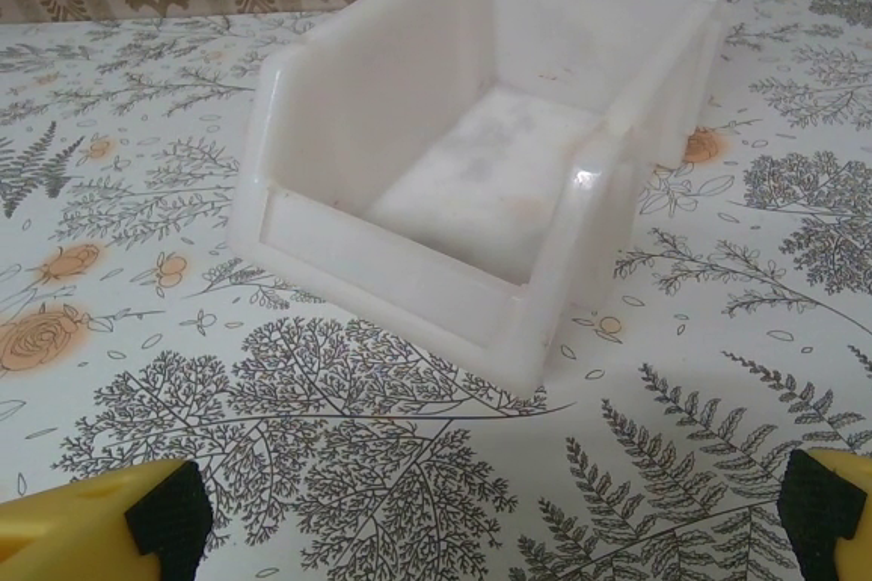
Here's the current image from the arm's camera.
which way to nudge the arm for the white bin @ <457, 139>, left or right left
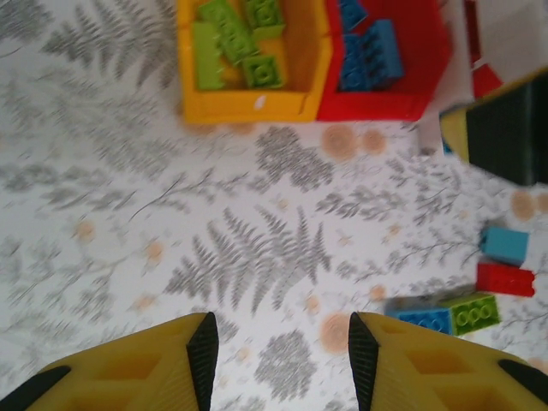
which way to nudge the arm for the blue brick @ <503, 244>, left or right right
